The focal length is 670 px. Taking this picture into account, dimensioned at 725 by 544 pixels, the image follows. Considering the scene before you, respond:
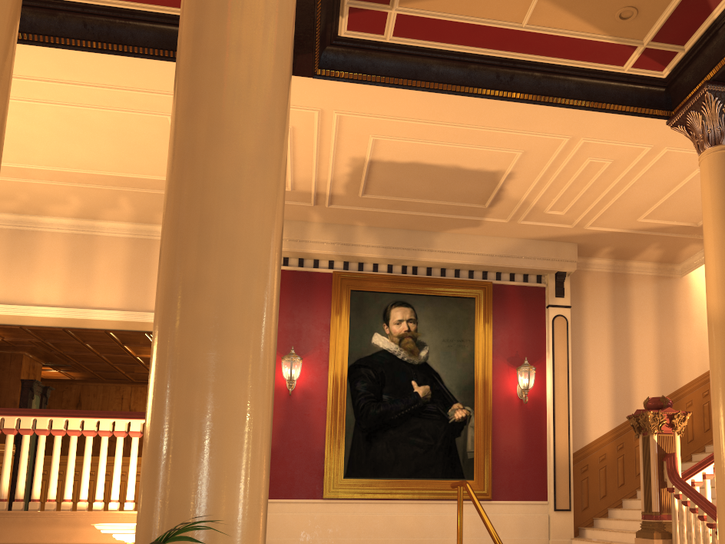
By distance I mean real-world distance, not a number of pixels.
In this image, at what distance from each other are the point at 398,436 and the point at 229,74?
8.27 meters

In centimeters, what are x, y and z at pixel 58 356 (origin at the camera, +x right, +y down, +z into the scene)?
(-547, 157, 1258)

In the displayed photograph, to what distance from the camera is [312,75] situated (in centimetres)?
638

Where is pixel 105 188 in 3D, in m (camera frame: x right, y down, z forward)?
(-3.40, -1.05, 9.58)

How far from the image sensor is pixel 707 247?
5.92m

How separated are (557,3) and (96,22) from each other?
12.5 ft

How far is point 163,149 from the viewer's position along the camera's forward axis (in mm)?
8595

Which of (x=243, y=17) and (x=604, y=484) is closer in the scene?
(x=243, y=17)

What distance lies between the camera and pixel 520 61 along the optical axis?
21.3 ft

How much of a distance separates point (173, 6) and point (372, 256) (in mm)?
4875

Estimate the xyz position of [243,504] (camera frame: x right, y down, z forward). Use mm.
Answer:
(-316, 621, 1756)

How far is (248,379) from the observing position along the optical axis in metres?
1.86

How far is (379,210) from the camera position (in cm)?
984

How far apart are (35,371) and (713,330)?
11558 mm

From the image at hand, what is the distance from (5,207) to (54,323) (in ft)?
5.71

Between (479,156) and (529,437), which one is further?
(529,437)

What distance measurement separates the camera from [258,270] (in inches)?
77.9

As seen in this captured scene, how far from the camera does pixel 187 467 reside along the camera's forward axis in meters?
1.73

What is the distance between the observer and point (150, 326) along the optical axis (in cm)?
1054

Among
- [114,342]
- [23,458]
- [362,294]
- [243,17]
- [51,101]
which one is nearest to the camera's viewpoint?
[243,17]

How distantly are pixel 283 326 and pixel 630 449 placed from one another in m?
5.92

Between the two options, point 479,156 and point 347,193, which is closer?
point 479,156

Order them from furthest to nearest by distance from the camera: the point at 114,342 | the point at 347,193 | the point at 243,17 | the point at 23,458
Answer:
the point at 114,342 > the point at 347,193 > the point at 23,458 > the point at 243,17
